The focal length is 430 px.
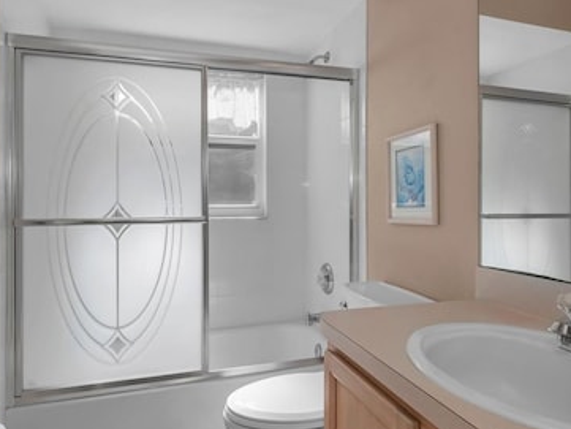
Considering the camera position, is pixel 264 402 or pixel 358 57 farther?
pixel 358 57

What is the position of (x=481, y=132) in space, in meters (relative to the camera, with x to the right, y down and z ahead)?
(0.62, -0.26, 1.35)

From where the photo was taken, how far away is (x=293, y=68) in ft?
7.30

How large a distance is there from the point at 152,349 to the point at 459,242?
142 centimetres

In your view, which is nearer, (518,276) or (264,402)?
(518,276)

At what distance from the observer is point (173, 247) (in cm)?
204

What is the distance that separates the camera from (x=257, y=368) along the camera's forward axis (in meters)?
2.13

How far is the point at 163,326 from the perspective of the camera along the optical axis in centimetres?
203

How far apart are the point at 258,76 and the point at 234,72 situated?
341 millimetres

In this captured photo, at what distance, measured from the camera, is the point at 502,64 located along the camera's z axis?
126 centimetres

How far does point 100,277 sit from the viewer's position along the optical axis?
1933 mm

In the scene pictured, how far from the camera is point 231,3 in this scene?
216 cm

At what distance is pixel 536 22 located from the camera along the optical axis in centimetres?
117

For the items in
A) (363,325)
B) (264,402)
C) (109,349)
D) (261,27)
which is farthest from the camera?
(261,27)

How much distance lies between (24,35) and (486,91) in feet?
5.95

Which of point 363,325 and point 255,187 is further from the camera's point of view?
point 255,187

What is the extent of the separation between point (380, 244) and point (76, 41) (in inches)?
64.2

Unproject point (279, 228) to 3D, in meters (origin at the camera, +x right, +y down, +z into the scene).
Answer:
(-0.04, 0.09, 2.95)

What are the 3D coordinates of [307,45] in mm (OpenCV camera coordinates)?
(140, -1072, 2706)

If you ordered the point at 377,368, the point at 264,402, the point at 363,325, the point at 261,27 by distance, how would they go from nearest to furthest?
the point at 377,368, the point at 363,325, the point at 264,402, the point at 261,27

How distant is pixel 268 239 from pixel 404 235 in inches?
50.5

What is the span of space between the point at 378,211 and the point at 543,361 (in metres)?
1.21

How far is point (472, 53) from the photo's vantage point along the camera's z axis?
1.37 m
